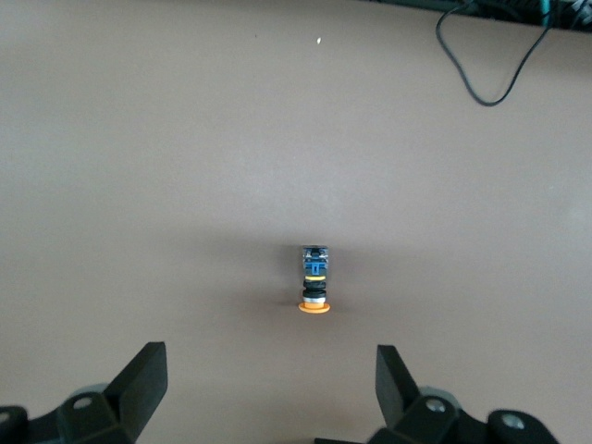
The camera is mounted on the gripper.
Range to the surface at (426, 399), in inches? About 4.3 inches.
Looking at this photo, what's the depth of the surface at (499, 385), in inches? About 18.5 inches.
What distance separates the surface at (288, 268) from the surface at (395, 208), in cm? About 15.8 centimetres.
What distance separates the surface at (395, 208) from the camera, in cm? About 46.0 centimetres.
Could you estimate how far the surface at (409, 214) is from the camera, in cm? About 46.0 centimetres.
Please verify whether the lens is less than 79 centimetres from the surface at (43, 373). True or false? True.
